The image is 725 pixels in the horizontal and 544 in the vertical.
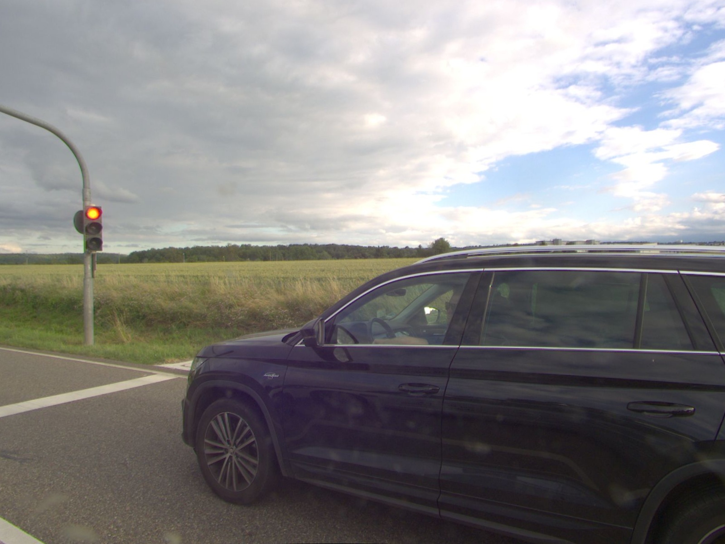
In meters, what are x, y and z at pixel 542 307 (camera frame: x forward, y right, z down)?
(2.29, 0.90, 0.17)

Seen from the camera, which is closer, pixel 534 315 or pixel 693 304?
pixel 693 304

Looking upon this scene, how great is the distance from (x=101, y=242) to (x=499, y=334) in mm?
11489

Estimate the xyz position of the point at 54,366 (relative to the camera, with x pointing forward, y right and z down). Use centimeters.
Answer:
(787, -572, 168)

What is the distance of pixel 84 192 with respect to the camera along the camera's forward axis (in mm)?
11075

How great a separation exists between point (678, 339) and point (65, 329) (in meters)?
15.5

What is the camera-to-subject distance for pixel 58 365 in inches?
308

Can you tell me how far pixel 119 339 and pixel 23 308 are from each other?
10830mm

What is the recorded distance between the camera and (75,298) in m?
17.4

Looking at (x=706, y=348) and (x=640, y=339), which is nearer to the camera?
(x=706, y=348)

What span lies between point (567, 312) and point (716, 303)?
0.54 metres

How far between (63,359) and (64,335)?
454 centimetres

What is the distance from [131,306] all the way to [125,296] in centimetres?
81

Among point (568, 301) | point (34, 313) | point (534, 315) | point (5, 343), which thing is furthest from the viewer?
point (34, 313)

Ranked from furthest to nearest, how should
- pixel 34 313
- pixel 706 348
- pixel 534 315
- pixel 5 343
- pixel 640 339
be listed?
pixel 34 313, pixel 5 343, pixel 534 315, pixel 640 339, pixel 706 348

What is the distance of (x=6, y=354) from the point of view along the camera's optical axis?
908 centimetres

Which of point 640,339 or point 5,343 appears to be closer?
point 640,339

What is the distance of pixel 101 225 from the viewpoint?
1108 centimetres

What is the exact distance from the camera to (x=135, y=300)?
49.3 feet

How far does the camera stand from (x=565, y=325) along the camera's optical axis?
85.8 inches

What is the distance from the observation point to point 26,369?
24.6 ft

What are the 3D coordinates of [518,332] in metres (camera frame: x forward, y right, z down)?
(2.35, 0.80, 0.30)

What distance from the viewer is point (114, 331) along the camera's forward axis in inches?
559
